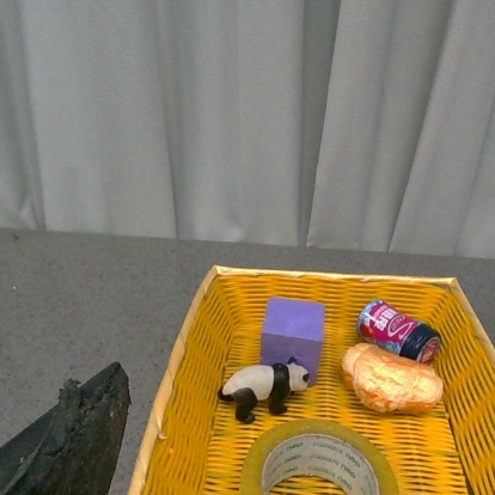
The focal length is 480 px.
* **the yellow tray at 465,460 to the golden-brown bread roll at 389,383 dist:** 92 mm
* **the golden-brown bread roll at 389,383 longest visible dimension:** 92 mm
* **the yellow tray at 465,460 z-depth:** 410 mm
